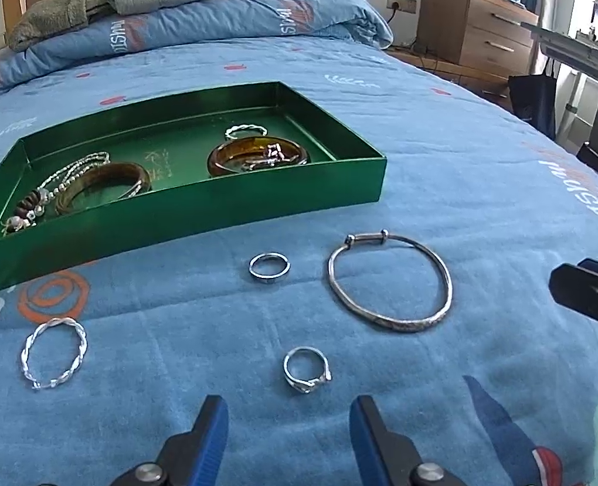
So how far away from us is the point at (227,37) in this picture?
1.028 m
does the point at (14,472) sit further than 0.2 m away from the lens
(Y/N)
N
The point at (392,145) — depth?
0.339 m
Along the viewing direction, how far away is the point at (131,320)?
0.158 m
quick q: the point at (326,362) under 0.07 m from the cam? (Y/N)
N
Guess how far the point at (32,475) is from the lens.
0.095 m
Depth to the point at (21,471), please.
0.095 m
